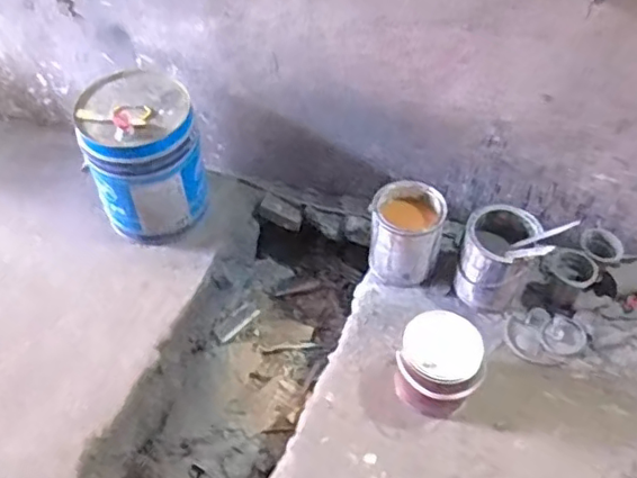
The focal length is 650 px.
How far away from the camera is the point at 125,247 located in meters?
1.71

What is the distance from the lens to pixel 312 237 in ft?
6.02

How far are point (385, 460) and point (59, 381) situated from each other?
74.9cm

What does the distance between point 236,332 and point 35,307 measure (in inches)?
20.21

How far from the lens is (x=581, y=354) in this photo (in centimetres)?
147.7

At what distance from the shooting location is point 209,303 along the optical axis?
1.67 meters

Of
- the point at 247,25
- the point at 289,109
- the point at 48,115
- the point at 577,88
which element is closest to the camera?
the point at 577,88

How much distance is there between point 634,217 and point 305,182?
835 mm

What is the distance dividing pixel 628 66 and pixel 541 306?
58.0 cm

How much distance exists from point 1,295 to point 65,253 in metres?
0.18

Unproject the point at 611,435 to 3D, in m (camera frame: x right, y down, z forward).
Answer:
(0.644, 0.432, 1.424)

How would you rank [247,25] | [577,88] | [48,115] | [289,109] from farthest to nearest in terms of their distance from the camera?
[48,115] > [289,109] > [247,25] > [577,88]

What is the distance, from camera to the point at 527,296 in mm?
1566

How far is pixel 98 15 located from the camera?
5.284 ft

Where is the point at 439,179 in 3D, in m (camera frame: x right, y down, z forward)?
(0.310, -0.153, 1.664)

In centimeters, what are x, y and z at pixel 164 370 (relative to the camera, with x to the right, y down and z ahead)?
(-35.6, 30.5, 151.4)

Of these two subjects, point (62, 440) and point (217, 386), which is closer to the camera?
point (62, 440)

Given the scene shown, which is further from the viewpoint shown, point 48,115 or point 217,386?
point 48,115

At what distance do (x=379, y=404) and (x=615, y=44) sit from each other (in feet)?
2.84

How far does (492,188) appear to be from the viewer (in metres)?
1.62

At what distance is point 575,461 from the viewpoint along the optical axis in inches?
51.96

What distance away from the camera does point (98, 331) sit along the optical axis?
1535mm

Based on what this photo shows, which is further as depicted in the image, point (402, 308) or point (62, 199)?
point (62, 199)
